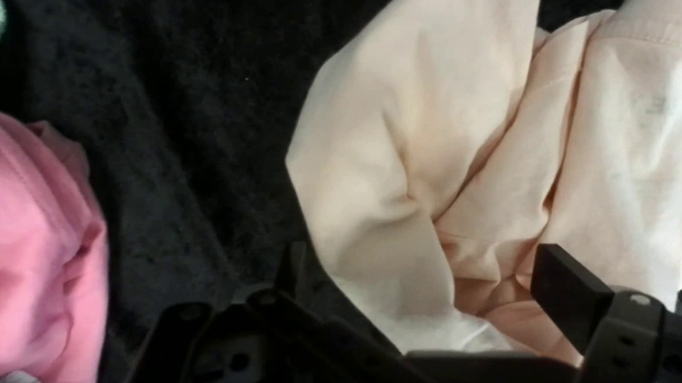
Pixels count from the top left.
Camera distance of the point at [6, 347]? Tell me briefly.
Approximately 183 mm.
Guess how far the point at [347, 337] is from the lens. Tell me briefly.
The camera is 91 mm from the point at [347, 337].
So how far away from us is the point at [484, 140] in this picture? Tell me briefly.
It's roughly 178 mm from the lens.
Tell me how far into the scene the point at [420, 382] sits, measured from the camera. Tell me briefly.
Approximately 75 mm.
When you look at this photo, can you tell me which of the two, the point at [455, 361] or the point at [262, 173], is positioned farther away from the camera that took it? Tell me briefly.
Farther: the point at [262, 173]
Tell me if the point at [504, 111] is nearer to the camera than 100 mm. True or false?
False
